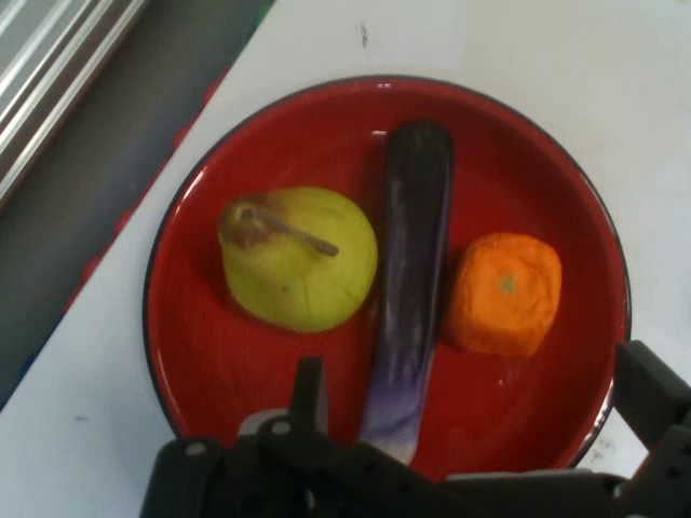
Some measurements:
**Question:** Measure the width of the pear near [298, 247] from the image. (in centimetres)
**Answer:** 7.5 cm.

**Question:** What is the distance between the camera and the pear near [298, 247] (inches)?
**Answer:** 11.4 in.

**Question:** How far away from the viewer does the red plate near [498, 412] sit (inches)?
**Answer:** 13.5 in.

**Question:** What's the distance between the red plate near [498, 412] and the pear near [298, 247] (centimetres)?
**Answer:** 14.3 cm.

